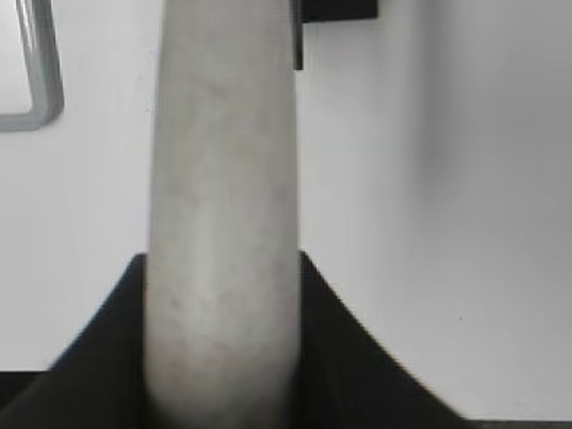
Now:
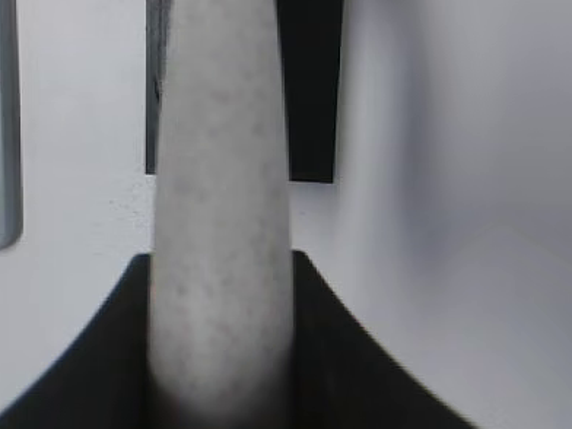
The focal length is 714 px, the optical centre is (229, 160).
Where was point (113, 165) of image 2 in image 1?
[149, 25]
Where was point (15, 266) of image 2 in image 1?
[59, 140]
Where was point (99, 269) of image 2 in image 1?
[145, 135]
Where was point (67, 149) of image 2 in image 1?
[100, 12]
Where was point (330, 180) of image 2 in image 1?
[374, 15]
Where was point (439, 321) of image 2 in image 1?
[498, 156]
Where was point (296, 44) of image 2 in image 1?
out of view
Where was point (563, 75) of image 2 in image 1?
out of view
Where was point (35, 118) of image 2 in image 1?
out of view
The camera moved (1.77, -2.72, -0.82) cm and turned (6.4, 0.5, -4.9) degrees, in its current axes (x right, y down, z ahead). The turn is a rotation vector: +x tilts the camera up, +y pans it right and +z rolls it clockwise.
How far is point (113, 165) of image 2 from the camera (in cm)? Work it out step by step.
Same point in image 1: (149, 25)
Lens distortion: small
Corrected for the turn = (149, 25) rotated by (-6.4, -0.5, 4.9) degrees = (152, 100)
Shift in y = 100 - 165 = -65 px
Pixels from centre = 100 - 160 = -60 px
Depth = (focal length * move down - pixels from centre * move ahead) / shift = (714 * (-2.72) - (-60) * (-0.82)) / (-65) = (-1942.08 - 49.2) / (-65) = -1991.28 / (-65) = 30.6 cm
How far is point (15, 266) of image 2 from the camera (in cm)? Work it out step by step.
Same point in image 1: (59, 140)
Lens distortion: small
Corrected for the turn = (59, 140) rotated by (-6.4, -0.5, 4.9) degrees = (51, 205)
Shift in y = 205 - 266 = -61 px
Pixels from centre = 205 - 160 = 45 px
Depth = (focal length * move down - pixels from centre * move ahead) / shift = (714 * (-2.72) - 45 * (-0.82)) / (-61) = (-1942.08 - (-36.9)) / (-61) = -1905.18 / (-61) = 31.2 cm
